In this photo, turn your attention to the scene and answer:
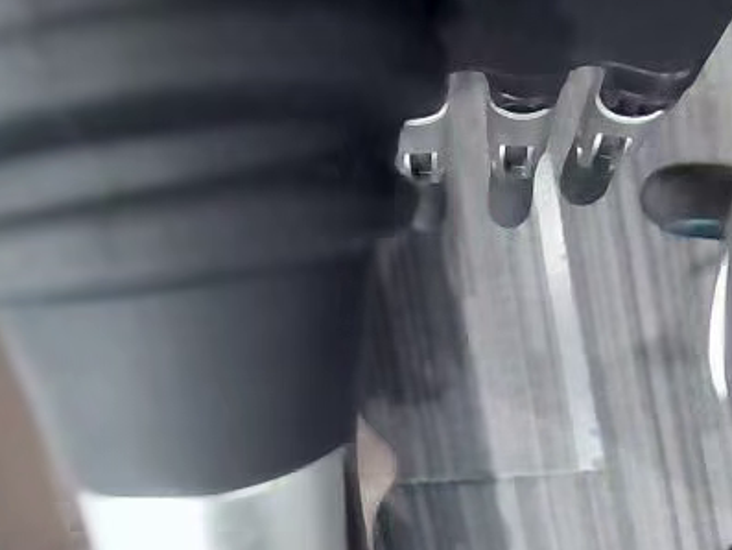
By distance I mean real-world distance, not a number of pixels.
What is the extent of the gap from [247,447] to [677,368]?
59.0 cm

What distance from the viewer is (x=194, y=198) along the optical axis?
52 mm

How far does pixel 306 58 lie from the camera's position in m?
0.05

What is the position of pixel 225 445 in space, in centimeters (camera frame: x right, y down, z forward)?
(-1.4, 1.7, 5.7)

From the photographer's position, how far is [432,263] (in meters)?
0.66

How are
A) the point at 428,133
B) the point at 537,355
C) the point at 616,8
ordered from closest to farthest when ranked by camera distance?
the point at 616,8 < the point at 428,133 < the point at 537,355

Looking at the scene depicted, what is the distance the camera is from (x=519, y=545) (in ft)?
2.06

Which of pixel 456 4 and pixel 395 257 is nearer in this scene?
pixel 456 4

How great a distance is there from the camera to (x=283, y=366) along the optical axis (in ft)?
0.19

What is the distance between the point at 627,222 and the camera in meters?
0.56

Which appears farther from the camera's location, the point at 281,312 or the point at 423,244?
the point at 423,244

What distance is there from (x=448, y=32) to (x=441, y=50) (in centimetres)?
1.2

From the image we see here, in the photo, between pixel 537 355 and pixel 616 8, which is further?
pixel 537 355

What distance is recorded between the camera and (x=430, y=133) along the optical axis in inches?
5.60

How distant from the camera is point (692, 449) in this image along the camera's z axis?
0.53m

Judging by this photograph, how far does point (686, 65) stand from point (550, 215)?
51.5 cm

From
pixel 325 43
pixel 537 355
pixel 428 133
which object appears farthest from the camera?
pixel 537 355

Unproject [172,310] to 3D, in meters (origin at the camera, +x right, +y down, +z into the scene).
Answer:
(-0.018, 0.004, 0.054)

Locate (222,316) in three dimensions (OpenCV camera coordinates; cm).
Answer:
(-1.3, 0.4, 5.5)

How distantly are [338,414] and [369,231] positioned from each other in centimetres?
2.1

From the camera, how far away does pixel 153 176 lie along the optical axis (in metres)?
0.05

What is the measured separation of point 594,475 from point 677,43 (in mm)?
592

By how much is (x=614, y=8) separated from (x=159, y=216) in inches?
2.84
